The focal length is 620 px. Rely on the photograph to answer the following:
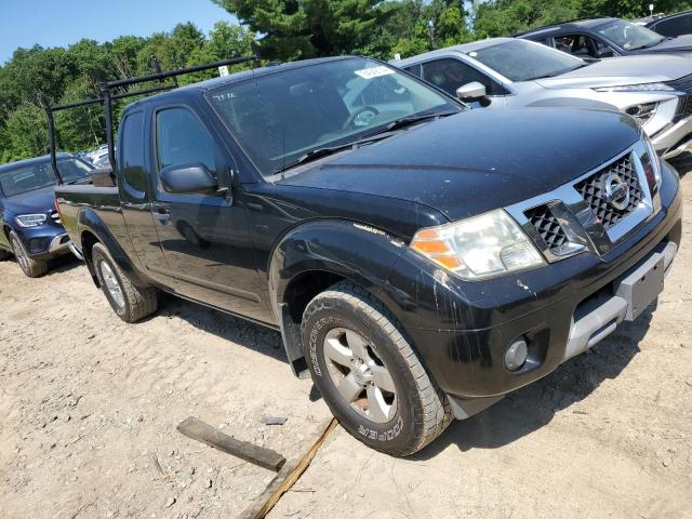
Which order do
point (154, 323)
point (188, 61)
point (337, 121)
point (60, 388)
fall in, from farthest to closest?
point (188, 61) > point (154, 323) > point (60, 388) > point (337, 121)

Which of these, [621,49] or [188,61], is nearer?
[621,49]

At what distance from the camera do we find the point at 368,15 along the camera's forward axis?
3459 centimetres

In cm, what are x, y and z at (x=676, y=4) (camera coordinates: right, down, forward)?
(1891, -1458, 3525)

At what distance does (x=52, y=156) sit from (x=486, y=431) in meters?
5.70

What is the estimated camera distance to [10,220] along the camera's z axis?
8781 millimetres

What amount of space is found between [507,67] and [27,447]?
5875mm

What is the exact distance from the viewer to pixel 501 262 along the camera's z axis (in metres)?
2.28

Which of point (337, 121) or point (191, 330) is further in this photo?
point (191, 330)

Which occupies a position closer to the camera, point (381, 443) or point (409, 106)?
point (381, 443)

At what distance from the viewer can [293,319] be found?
311 cm

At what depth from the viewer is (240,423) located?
140 inches

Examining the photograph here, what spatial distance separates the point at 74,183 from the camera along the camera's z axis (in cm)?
671

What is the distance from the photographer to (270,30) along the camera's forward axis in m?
32.3

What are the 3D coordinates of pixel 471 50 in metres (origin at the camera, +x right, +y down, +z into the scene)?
(1.45, -2.40, 7.07)

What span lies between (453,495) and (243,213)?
1.67 metres

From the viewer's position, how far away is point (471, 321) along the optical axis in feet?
7.29

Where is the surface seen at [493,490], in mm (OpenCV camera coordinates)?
(611, 956, 2551)

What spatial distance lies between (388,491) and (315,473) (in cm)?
41

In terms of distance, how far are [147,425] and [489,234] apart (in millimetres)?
2557

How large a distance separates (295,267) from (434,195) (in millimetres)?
780

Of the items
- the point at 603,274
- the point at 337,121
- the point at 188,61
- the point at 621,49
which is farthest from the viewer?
the point at 188,61

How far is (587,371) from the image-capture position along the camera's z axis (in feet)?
10.5
